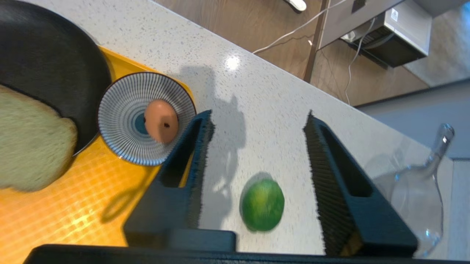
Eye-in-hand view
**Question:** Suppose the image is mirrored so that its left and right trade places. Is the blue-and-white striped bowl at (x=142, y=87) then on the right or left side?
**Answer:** right

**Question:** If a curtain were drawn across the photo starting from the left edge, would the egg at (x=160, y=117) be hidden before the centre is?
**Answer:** yes

